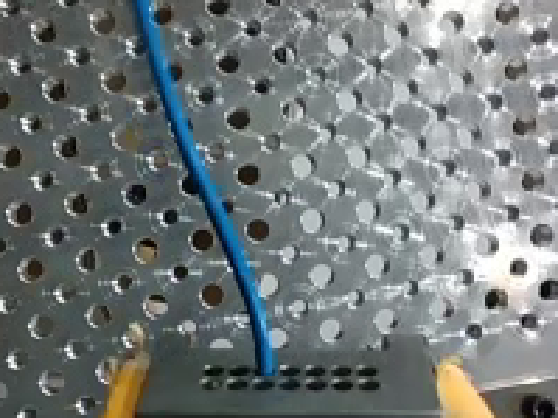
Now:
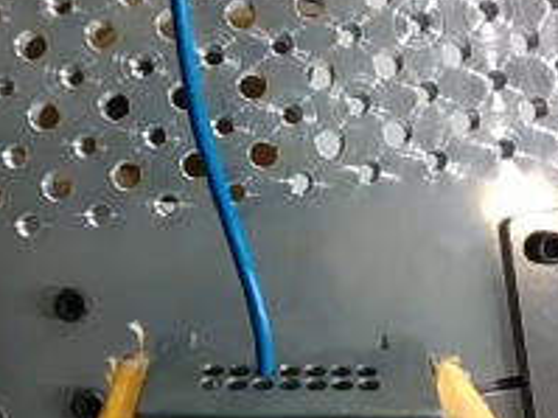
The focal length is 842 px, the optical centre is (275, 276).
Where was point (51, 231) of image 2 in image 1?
out of view
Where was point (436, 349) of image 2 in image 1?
out of view
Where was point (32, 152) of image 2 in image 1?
[30, 356]
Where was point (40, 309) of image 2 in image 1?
out of view
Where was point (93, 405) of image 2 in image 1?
out of view
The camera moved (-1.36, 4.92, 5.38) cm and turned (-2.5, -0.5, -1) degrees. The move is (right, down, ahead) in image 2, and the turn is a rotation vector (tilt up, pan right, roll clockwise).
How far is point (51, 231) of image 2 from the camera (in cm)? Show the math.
In image 1: out of view, so can't triangulate
Depth by eye: about 24.5 cm
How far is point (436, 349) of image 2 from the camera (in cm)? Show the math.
In image 1: out of view, so can't triangulate
Depth by eye: about 25.5 cm
